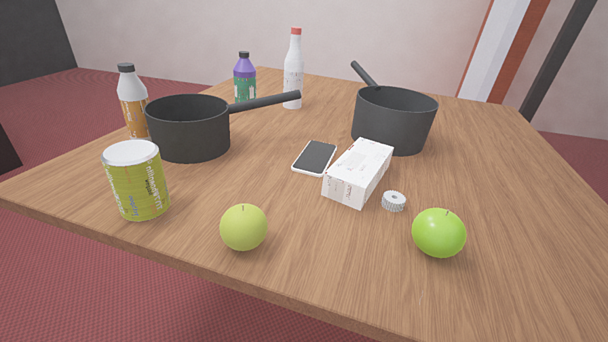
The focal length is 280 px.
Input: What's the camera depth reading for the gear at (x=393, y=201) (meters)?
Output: The gear at (x=393, y=201) appears at a camera distance of 0.506 metres.
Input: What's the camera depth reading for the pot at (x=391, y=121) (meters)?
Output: The pot at (x=391, y=121) appears at a camera distance of 0.642 metres.
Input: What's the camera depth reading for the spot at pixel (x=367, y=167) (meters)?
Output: The spot at pixel (x=367, y=167) appears at a camera distance of 0.536 metres.
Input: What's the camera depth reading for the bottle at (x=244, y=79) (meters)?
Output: The bottle at (x=244, y=79) appears at a camera distance of 0.817 metres.
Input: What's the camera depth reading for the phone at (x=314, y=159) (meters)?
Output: The phone at (x=314, y=159) appears at a camera distance of 0.631 metres.
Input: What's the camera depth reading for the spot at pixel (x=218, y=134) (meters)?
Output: The spot at pixel (x=218, y=134) appears at a camera distance of 0.595 metres.
